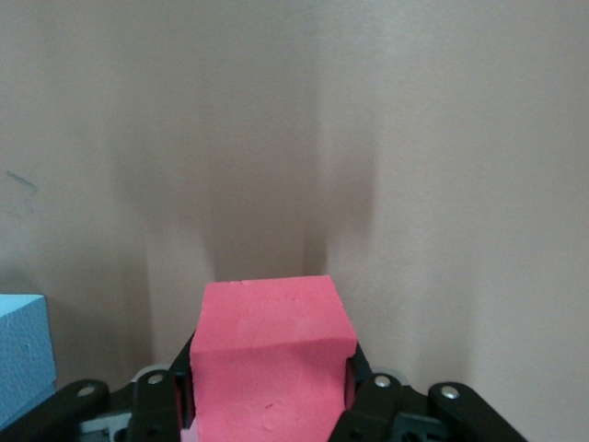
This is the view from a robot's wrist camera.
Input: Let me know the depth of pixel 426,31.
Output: Approx. 18.0 centimeters
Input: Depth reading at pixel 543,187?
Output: Approx. 19.2 centimeters
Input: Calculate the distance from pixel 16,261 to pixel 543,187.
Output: Approx. 31.2 centimeters
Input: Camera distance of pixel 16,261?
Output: Approx. 21.9 centimeters
